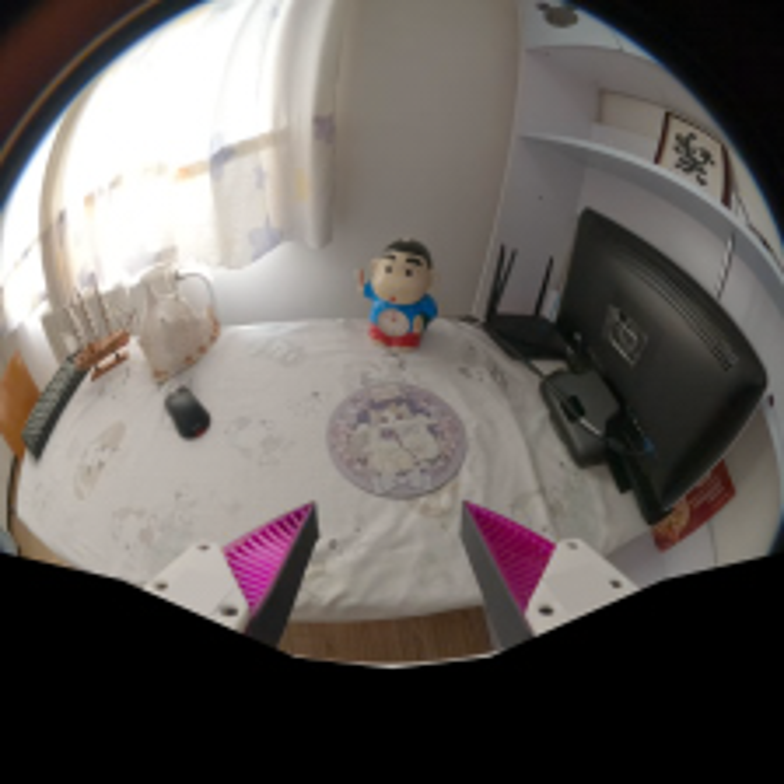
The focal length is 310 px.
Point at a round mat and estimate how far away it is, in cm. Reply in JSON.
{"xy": [397, 439], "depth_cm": 48.6}
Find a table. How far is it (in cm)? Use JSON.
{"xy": [211, 509], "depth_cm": 35.7}
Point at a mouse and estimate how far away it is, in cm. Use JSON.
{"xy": [187, 414], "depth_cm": 43.9}
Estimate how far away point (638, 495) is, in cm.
40.8
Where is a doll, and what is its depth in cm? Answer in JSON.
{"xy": [404, 295], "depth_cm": 53.2}
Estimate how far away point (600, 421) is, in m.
0.448
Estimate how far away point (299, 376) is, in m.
0.562
